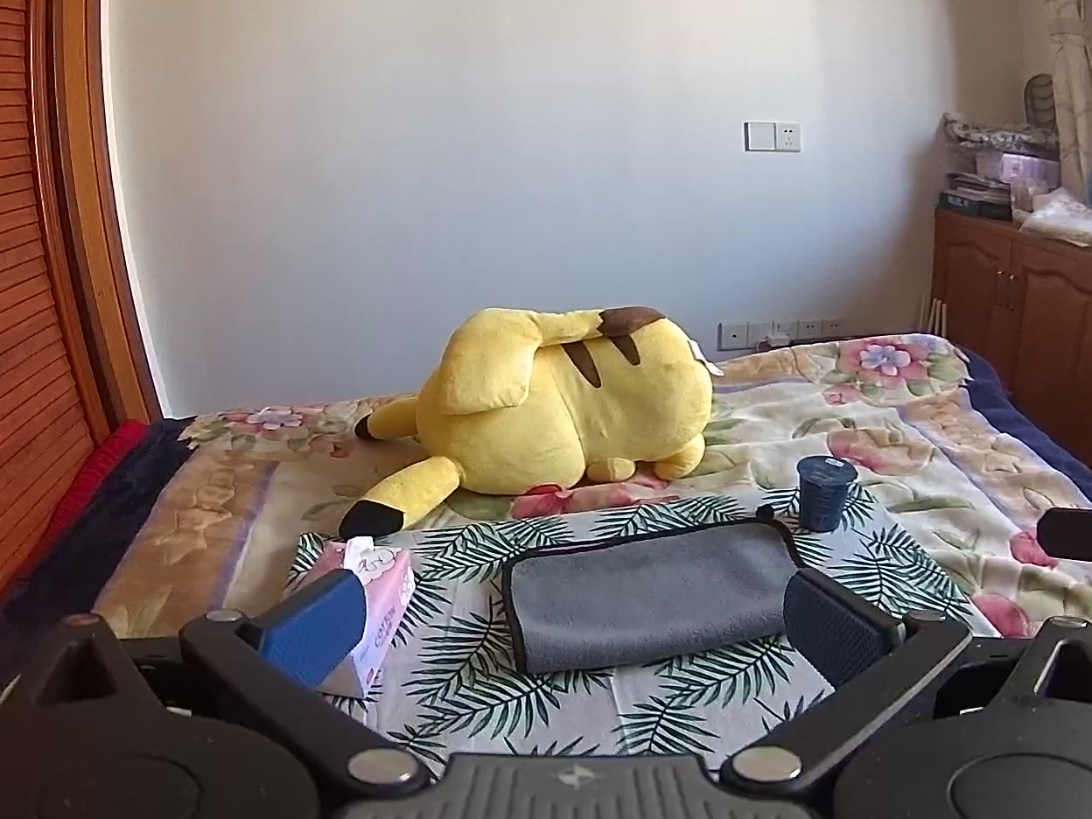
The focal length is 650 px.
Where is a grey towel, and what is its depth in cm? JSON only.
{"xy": [696, 590], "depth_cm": 59.1}
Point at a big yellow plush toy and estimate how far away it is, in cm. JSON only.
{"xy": [531, 400], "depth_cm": 78.8}
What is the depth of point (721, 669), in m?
0.507
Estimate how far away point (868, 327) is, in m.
1.915
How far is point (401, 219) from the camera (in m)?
1.656
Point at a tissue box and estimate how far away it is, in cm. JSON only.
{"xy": [386, 570], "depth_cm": 56.6}
